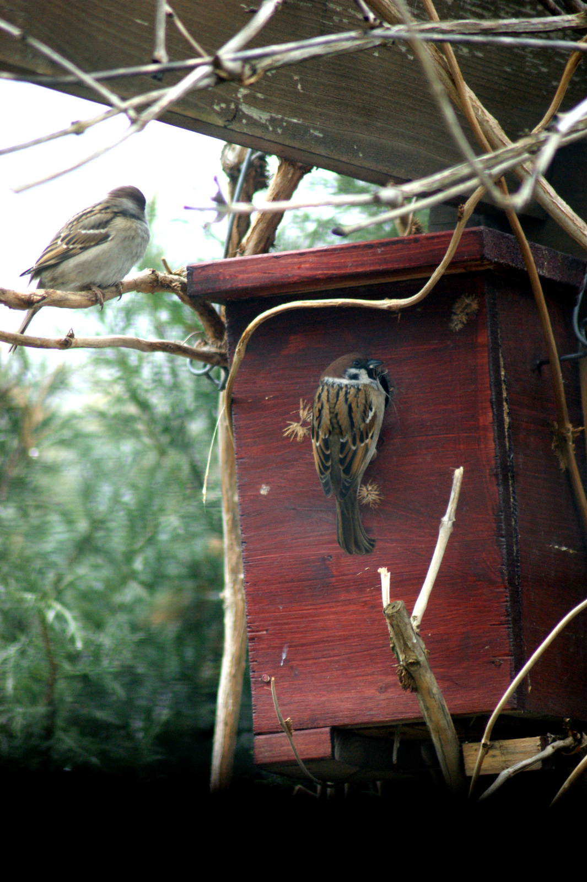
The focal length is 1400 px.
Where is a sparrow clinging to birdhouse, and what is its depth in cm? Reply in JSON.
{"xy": [349, 436], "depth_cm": 95.3}
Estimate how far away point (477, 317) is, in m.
0.959
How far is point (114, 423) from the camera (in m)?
1.390
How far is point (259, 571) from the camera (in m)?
0.984
